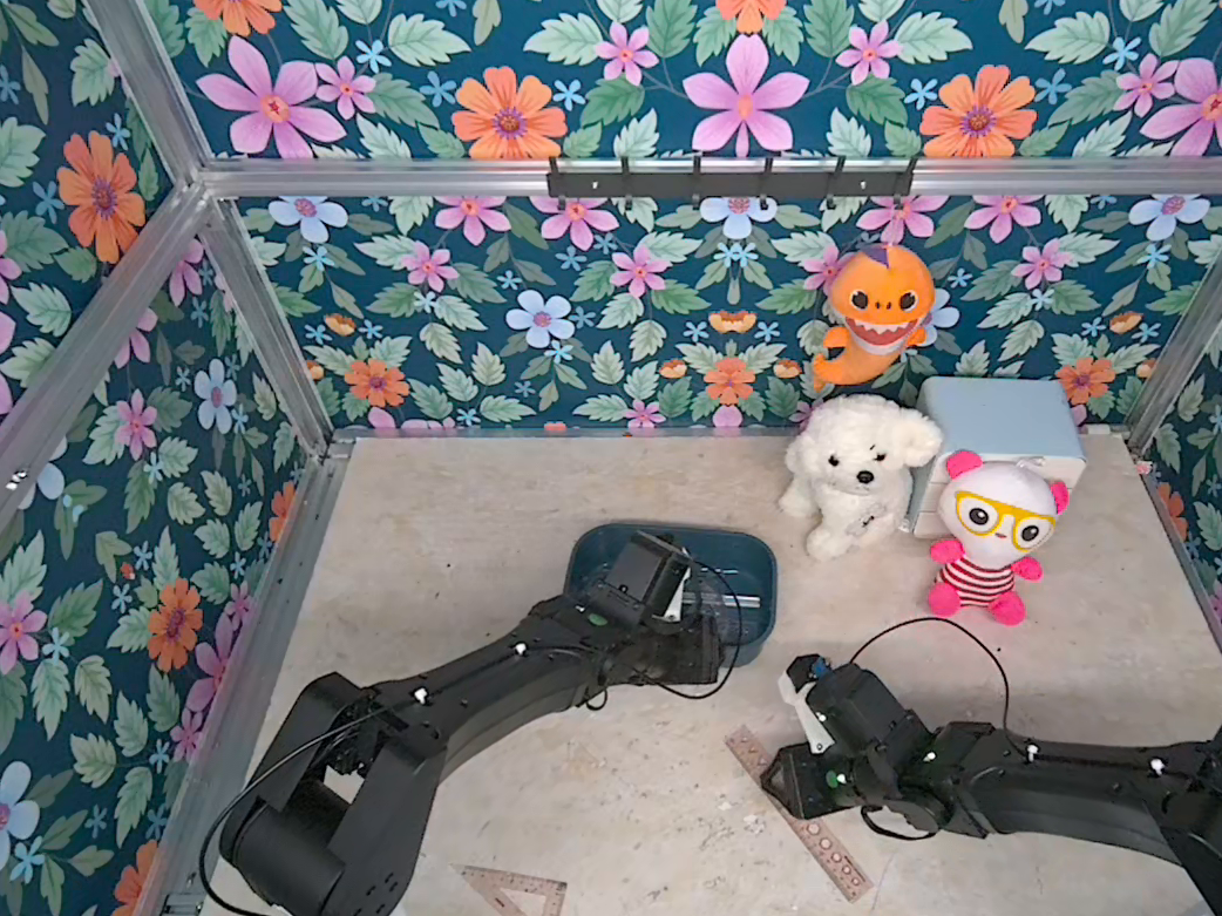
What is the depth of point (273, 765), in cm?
48.5
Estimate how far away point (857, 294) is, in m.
0.992
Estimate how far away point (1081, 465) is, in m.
0.992
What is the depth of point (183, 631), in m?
0.971
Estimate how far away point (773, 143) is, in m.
0.939
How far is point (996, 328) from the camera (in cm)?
113.4
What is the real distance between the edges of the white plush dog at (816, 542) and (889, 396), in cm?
21.0
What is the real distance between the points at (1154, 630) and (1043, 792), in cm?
56.6
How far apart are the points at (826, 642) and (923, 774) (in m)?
0.376
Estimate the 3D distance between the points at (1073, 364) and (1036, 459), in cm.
27.7
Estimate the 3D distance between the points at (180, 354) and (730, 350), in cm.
66.1
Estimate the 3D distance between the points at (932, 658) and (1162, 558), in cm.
36.3
